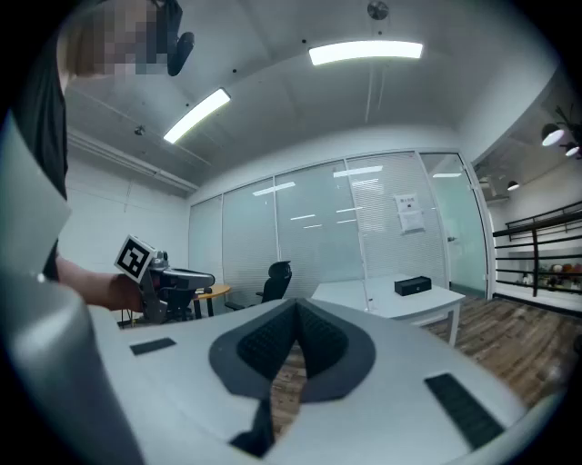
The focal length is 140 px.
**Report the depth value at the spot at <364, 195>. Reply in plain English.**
Roughly 5.3 feet from the viewpoint.

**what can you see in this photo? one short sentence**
there's a gripper, a person holding a device with a square marker on it, an office chair, tables, a black box, glass partitions, ceiling lights and a dark railing.

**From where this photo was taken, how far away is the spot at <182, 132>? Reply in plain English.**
It's 4.3 feet away.

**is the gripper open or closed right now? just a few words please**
closed, or nearly so

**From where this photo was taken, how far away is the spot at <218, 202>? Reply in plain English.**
Estimated at 7.7 feet.

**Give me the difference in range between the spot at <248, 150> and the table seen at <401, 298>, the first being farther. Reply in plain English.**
I'd say 5.3 feet.

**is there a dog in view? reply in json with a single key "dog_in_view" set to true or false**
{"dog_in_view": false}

